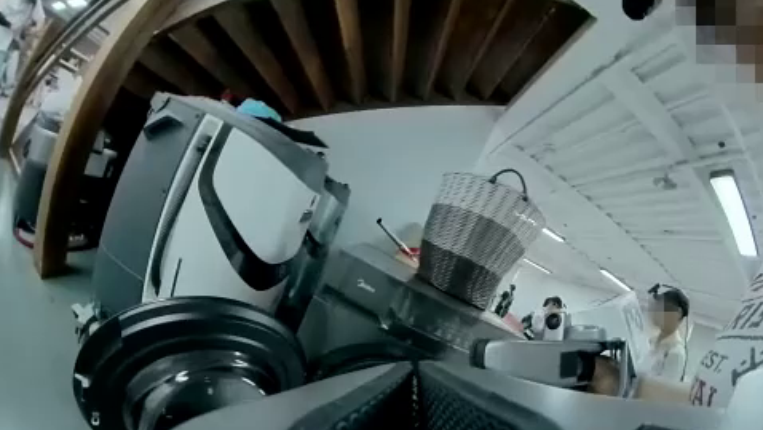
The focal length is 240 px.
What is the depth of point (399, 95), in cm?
180.1
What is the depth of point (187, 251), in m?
0.552
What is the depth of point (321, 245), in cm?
149.2
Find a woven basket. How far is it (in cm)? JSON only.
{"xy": [481, 226], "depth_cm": 76.6}
